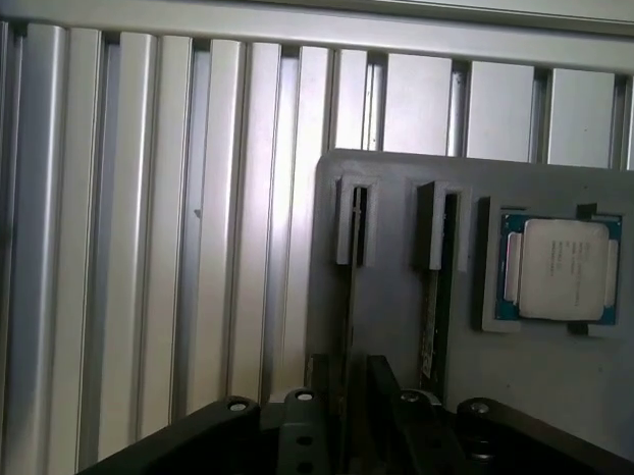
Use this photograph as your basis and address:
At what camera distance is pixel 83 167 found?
0.18 m

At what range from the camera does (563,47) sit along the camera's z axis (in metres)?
0.19

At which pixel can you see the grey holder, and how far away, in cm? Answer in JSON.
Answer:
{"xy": [394, 251], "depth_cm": 17.8}

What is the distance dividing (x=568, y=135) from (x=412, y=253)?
0.313 ft

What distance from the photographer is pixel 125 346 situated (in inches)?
7.08

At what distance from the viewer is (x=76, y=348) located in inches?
7.04

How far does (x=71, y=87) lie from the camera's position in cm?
18.0

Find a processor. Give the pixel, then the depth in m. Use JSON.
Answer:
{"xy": [562, 269], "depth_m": 0.167}

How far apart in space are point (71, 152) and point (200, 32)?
80 mm

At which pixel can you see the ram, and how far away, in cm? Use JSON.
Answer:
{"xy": [350, 300], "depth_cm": 16.9}

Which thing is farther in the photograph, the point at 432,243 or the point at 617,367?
the point at 617,367

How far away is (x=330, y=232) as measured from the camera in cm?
17.8

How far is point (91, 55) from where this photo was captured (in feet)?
0.59

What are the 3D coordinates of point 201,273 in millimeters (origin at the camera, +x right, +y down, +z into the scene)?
(-53, 17, 182)

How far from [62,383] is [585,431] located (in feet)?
0.79

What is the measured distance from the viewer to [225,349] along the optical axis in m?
0.18

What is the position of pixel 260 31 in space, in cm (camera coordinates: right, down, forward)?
(-2.6, -9.4, 18.3)

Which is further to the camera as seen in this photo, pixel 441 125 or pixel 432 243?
pixel 441 125

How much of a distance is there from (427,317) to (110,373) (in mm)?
144
